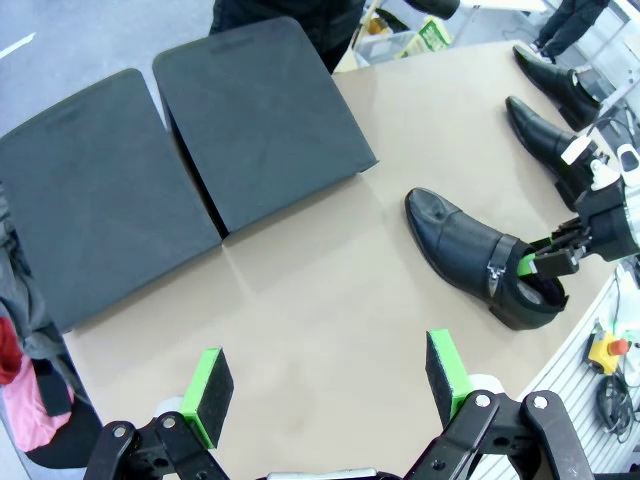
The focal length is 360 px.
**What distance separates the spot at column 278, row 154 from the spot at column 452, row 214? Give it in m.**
0.251 m

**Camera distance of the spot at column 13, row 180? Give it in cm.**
30.8 cm

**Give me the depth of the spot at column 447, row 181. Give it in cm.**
55.7 cm

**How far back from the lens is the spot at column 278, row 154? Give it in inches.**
16.7 in

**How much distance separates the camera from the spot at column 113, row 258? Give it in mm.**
348 mm

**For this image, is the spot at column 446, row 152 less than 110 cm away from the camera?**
Yep

